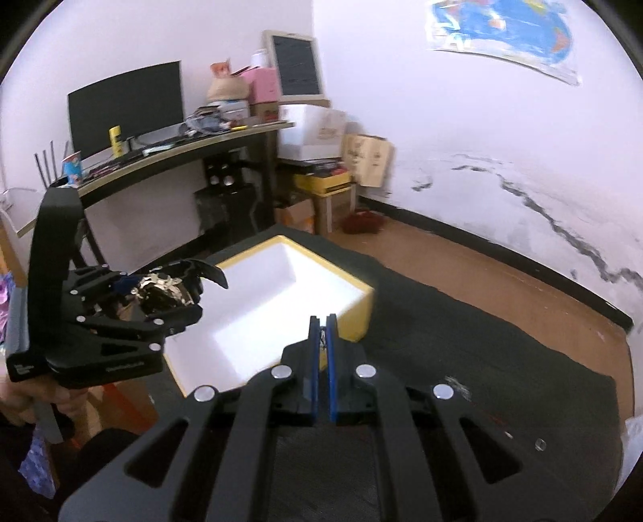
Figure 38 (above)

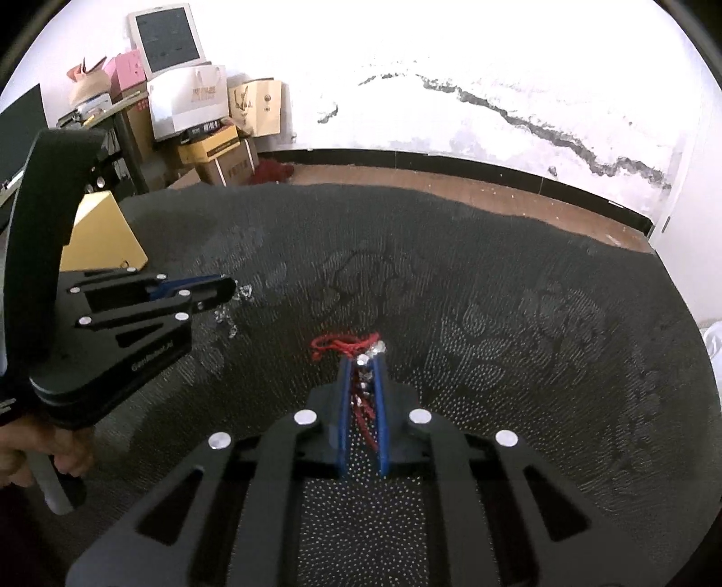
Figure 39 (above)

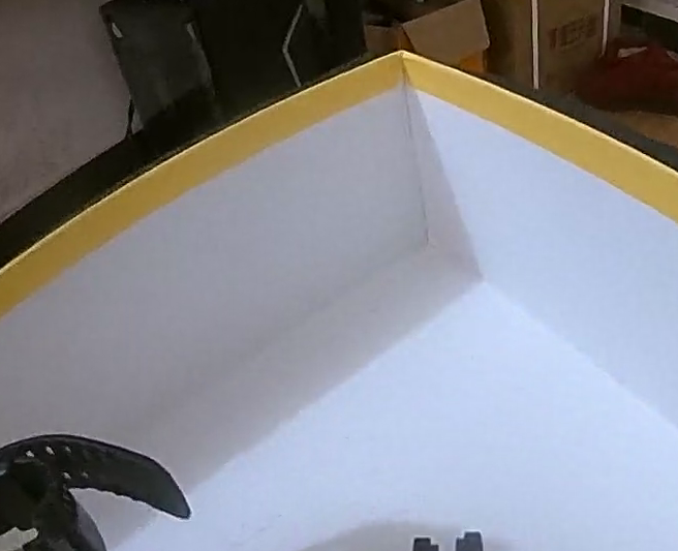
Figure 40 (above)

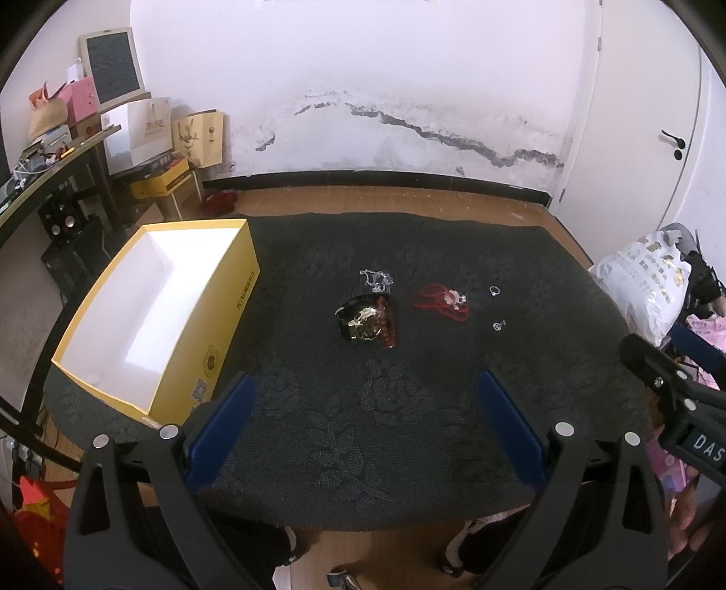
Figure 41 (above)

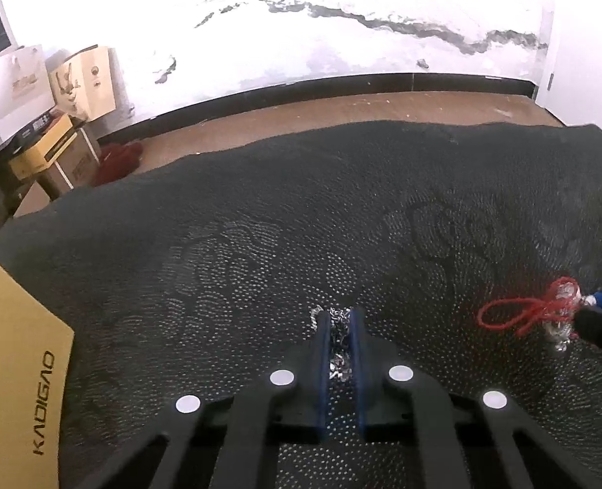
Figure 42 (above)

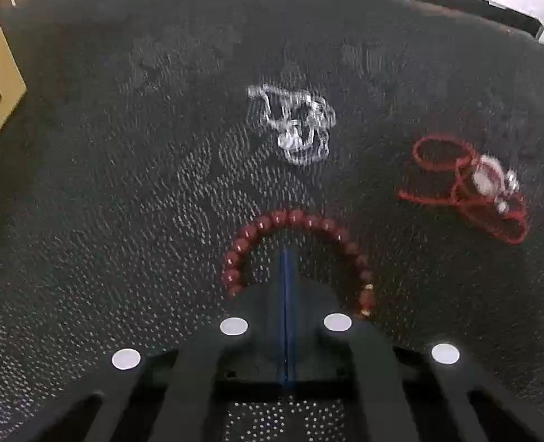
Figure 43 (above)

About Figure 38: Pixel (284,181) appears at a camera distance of 1.558 m.
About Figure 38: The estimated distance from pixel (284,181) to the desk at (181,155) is 0.907 m.
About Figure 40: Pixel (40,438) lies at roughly 0.151 m from the camera.
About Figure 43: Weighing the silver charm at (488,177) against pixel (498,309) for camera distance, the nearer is pixel (498,309).
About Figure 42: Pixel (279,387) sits 0.078 m from the camera.
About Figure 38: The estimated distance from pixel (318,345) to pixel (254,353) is 0.352 m.
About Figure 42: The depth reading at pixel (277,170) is 0.250 m.
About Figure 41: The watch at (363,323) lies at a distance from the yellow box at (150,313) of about 0.369 m.
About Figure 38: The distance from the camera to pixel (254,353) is 0.402 m.
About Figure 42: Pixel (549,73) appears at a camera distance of 0.999 m.
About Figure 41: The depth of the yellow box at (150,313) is 0.372 m.
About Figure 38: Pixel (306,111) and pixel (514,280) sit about 1.573 m from each other.
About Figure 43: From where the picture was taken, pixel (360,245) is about 0.155 m away.
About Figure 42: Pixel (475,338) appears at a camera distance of 0.136 m.
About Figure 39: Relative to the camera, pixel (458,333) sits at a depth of 0.175 m.
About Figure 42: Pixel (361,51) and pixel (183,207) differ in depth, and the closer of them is pixel (183,207).
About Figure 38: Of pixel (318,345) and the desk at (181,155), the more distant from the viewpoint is the desk at (181,155).
